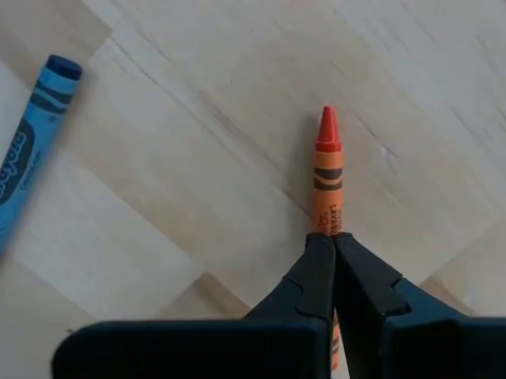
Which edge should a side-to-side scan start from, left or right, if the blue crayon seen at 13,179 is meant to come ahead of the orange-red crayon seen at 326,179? Left
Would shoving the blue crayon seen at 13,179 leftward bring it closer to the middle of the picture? No
